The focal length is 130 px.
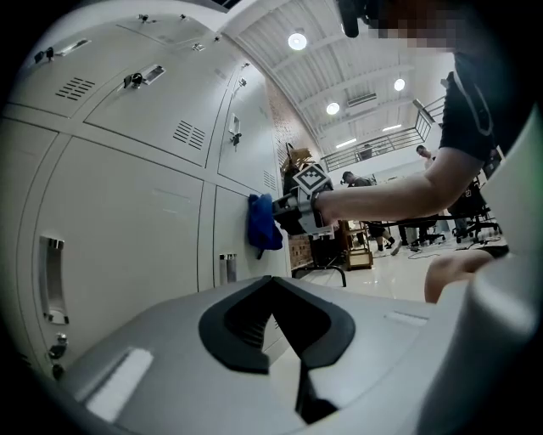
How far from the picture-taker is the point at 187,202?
0.215 m

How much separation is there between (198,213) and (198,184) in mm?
63

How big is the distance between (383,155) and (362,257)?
4.172m

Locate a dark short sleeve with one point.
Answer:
(475, 110)

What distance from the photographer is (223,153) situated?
12.42 inches

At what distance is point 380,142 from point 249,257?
572.2cm

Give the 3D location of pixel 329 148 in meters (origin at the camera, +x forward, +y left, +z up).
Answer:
(5.083, -2.583, 3.038)

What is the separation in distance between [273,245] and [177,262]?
21.3 cm

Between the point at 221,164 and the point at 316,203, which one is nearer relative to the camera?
the point at 316,203

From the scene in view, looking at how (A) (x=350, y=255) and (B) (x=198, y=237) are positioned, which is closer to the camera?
(B) (x=198, y=237)

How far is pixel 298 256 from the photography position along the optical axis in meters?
1.523

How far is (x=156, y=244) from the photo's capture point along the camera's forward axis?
15.5 cm

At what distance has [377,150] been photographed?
3434 millimetres

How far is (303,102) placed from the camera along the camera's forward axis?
3.425 meters

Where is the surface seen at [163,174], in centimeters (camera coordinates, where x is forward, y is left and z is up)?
(18.4, 19.6, 7.4)

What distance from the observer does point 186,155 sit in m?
0.227

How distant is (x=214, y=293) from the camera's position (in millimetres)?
62
